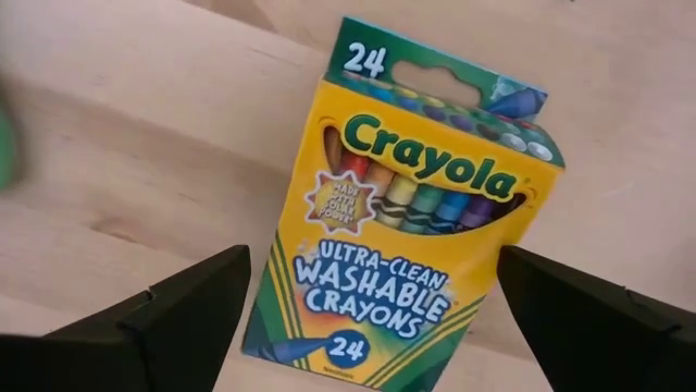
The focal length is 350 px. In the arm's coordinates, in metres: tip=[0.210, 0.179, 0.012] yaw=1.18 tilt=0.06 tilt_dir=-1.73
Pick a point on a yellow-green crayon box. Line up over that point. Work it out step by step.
Yellow-green crayon box: at (408, 207)
Going straight down, the gripper lands at: (386, 256)
Offset right in the picture ≈ 0.006 m
Offset up in the picture ≈ 0.018 m
Picture right, in the arm's axes = (cos(yaw), sin(yaw)) = (cos(1.18), sin(1.18)) = (0.381, 0.925)
Picture up, in the arm's axes = (-sin(yaw), cos(yaw)) = (-0.925, 0.381)
Move = offset right · picture right + offset up · picture up = 0.006 · (0.381, 0.925) + 0.018 · (-0.925, 0.381) = (-0.014, 0.012) m
New position = tip + move = (0.210, 0.179) + (-0.014, 0.012) = (0.196, 0.191) m
Length of the move = √((-0.014)² + 0.012²) = 0.018 m
Lined up before the move (within 0.02 m)? 0.018 < 0.02, so yes
